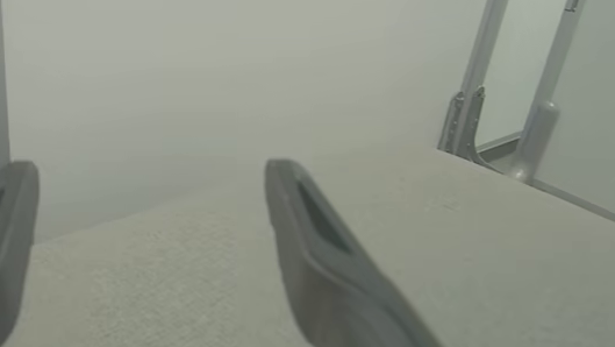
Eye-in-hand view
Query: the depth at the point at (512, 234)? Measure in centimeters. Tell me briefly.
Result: About 54.9 centimetres.
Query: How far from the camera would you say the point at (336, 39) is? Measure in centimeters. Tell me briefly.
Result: Its depth is about 95.8 centimetres.
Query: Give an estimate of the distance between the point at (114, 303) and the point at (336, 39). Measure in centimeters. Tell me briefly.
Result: That's roughly 69.2 centimetres.
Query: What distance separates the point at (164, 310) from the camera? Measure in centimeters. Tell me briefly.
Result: Somewhere near 36.2 centimetres.
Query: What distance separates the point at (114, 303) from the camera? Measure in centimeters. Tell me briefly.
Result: Somewhere near 36.0 centimetres.
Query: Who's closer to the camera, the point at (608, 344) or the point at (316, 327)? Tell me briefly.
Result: The point at (316, 327) is nearer.
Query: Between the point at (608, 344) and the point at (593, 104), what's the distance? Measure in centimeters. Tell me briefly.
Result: approx 85.0 centimetres
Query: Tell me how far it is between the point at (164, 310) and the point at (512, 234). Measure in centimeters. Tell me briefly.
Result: Roughly 32.2 centimetres.
